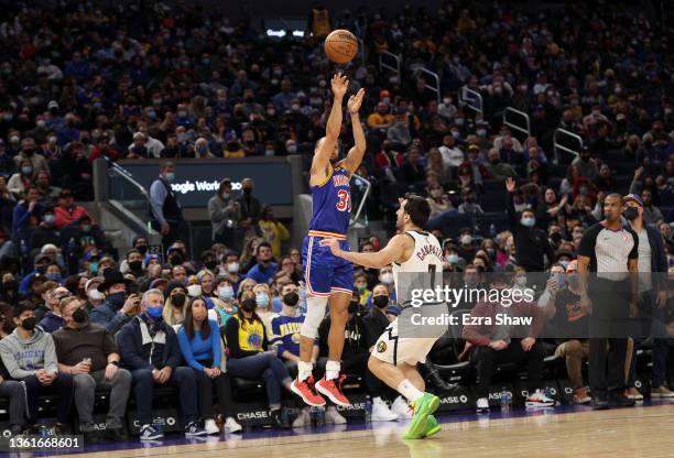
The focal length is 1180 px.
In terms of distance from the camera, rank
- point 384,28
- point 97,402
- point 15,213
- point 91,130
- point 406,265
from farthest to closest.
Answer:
1. point 384,28
2. point 91,130
3. point 15,213
4. point 97,402
5. point 406,265

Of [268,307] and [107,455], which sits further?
[268,307]

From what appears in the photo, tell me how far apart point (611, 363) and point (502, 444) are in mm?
3844

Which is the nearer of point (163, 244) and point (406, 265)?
point (406, 265)

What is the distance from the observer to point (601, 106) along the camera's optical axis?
89.1 ft

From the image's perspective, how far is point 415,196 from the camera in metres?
10.8

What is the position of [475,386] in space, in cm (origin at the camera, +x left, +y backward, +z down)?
(-167, -1426, 191)

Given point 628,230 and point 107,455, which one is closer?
point 107,455

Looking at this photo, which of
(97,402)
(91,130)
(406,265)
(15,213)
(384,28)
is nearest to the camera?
(406,265)

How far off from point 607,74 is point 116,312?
18245 millimetres

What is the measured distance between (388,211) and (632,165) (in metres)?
6.21

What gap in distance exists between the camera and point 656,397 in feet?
47.2

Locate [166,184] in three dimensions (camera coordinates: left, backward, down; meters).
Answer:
(2.75, -19.02, -0.72)

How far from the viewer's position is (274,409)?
13.2 m

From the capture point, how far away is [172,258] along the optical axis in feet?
53.9

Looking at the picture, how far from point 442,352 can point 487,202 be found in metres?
7.10

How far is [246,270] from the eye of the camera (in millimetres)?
16750

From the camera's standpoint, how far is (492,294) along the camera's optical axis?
47.8ft

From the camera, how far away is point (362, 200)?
2000 centimetres

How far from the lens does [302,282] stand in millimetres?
15906

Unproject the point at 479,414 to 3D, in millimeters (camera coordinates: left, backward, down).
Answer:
(-1640, -13539, 2133)

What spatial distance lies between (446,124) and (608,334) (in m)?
12.2

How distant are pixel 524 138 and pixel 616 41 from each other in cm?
687
